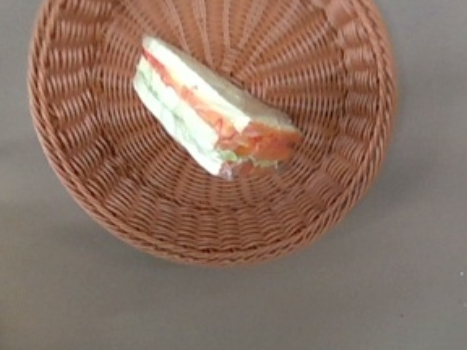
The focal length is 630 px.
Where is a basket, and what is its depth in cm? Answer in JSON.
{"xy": [94, 0], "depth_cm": 50.2}
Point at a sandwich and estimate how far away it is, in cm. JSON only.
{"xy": [206, 109], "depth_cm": 45.4}
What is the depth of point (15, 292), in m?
0.631
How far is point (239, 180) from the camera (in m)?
0.572
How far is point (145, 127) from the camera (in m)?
0.556
